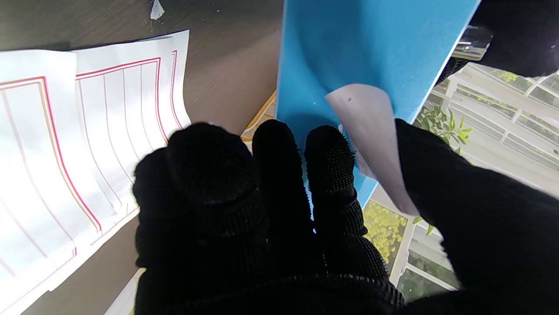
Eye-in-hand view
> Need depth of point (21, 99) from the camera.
126 mm.
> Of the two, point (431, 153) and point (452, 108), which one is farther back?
Point (452, 108).
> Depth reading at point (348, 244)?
104 mm.
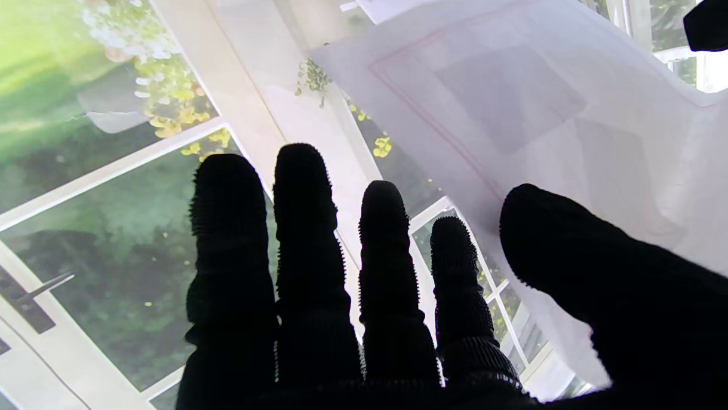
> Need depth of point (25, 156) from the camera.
295 mm.
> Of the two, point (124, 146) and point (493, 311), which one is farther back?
Point (493, 311).
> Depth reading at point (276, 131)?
372 mm.
